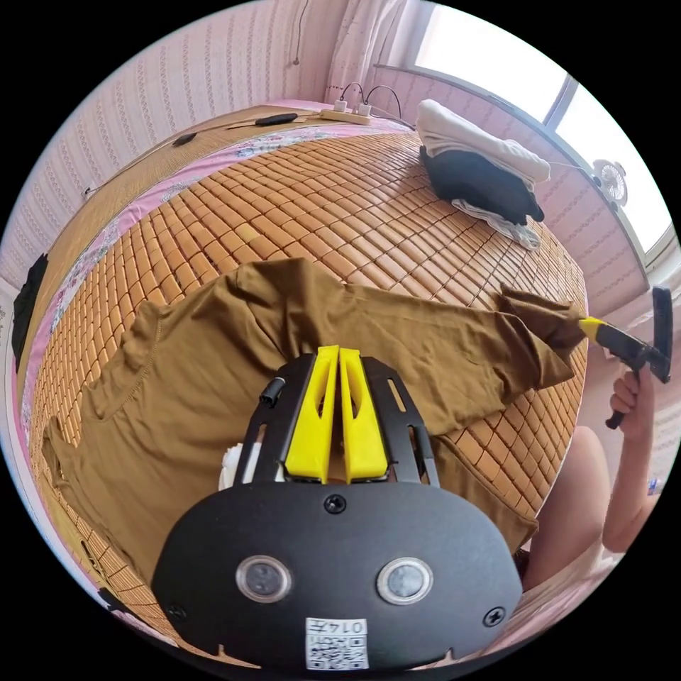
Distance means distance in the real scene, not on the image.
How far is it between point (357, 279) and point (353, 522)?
0.678 ft

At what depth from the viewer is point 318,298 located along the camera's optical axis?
18.3cm

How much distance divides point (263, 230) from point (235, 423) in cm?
22.6

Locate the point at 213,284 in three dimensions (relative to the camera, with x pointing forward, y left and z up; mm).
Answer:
(174, 134, 63)

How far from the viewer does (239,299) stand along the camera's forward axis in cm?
17.5

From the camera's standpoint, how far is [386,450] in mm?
66

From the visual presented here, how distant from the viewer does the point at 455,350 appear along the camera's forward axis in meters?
0.200

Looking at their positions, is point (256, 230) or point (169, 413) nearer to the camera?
point (169, 413)

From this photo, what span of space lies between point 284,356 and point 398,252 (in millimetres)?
185

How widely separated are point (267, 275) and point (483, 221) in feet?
1.384

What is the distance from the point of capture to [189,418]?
134mm

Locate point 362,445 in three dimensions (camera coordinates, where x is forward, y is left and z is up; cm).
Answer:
(6.8, -0.7, -3.6)

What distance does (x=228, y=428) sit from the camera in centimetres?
13.7

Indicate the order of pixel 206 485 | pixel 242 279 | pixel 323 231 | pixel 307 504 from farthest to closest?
pixel 323 231 → pixel 242 279 → pixel 206 485 → pixel 307 504

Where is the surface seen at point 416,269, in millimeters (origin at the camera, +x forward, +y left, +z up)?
(226, -88, 95)

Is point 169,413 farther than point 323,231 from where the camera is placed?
No

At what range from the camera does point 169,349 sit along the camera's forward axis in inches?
5.96

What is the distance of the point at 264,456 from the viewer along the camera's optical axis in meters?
0.061

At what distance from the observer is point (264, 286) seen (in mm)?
181

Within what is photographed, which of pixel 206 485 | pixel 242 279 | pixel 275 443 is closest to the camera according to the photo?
pixel 275 443

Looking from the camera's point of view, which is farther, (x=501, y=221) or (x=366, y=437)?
(x=501, y=221)

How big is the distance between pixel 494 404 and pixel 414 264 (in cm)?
19.1

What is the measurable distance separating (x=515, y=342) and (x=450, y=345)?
0.097m
